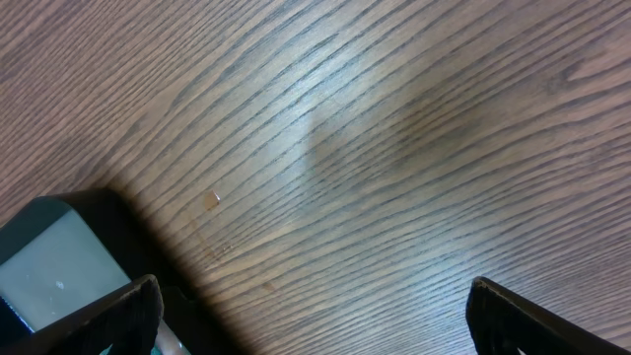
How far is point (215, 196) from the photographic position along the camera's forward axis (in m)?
0.231

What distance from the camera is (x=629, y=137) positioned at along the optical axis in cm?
17.8

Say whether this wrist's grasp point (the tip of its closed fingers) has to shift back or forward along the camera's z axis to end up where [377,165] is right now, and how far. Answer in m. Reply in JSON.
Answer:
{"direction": "forward", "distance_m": 0.111}

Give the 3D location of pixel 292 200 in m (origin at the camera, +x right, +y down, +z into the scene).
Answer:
(-0.014, 0.017, 0.222)

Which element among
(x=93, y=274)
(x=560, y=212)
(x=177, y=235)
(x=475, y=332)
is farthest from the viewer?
(x=93, y=274)

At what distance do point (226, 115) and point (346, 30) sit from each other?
94 mm

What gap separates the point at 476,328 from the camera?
3.55 inches

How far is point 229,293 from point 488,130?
0.217 m

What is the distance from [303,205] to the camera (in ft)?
0.727

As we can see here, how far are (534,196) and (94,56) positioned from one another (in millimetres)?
303

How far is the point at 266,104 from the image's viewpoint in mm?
208

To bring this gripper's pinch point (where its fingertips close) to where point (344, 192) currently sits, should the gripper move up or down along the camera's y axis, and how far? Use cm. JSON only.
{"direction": "up", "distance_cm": 2.4}

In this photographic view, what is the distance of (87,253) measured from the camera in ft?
0.854

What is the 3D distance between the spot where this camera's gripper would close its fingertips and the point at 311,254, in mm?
137

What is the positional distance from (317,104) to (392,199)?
0.079 metres

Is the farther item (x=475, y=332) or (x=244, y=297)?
(x=244, y=297)

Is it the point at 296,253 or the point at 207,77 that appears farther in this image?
the point at 296,253

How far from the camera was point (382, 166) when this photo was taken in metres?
0.205

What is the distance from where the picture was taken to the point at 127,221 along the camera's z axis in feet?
0.779

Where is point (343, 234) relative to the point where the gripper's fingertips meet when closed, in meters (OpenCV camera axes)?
(0.022, 0.005, 0.127)

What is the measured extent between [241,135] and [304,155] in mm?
45

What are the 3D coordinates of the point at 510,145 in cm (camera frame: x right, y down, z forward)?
(11.8, -1.8, 18.9)

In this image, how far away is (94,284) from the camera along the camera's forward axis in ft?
0.880

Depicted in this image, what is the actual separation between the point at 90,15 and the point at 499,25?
10.07 inches

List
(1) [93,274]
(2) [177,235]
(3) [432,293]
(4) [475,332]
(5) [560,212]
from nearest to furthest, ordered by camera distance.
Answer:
(4) [475,332] < (5) [560,212] < (3) [432,293] < (2) [177,235] < (1) [93,274]

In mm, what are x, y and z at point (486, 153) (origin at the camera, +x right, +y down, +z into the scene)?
(105, -14, 192)

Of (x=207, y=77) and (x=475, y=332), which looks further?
(x=207, y=77)
